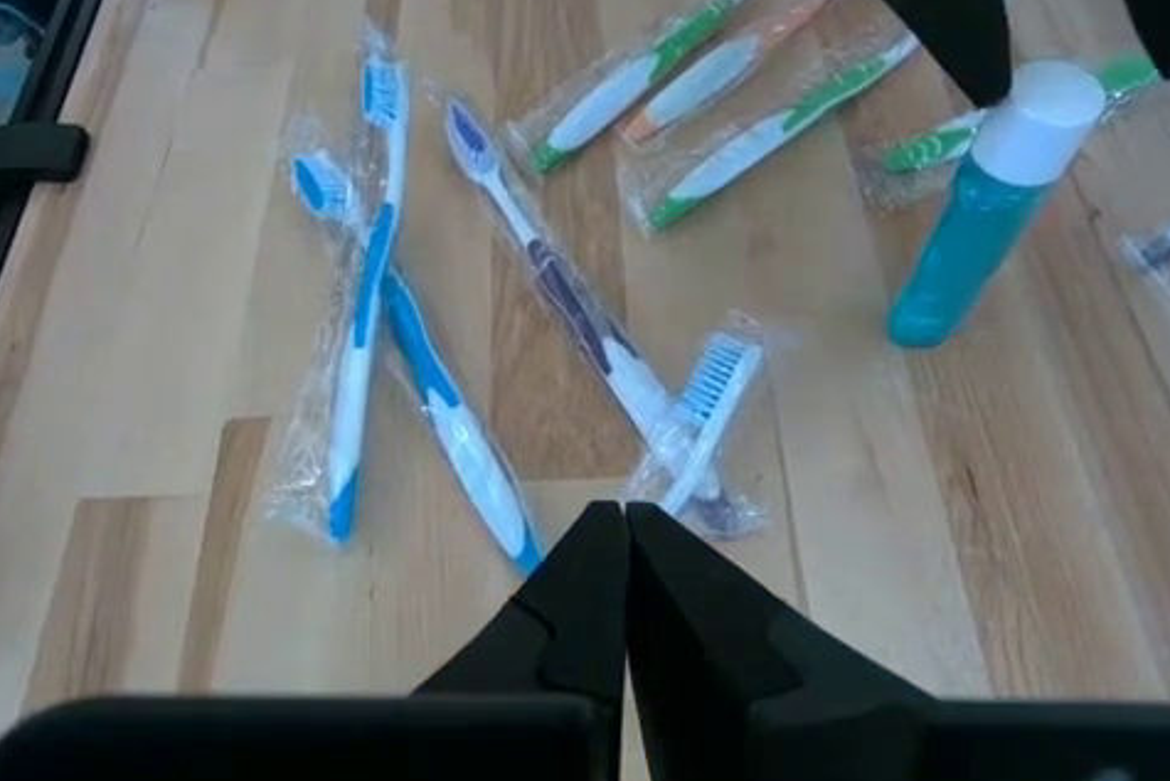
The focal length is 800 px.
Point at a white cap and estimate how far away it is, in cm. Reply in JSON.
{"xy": [1035, 126], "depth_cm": 18.4}
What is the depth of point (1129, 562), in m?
0.222
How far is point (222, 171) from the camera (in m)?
0.317
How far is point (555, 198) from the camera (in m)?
0.299
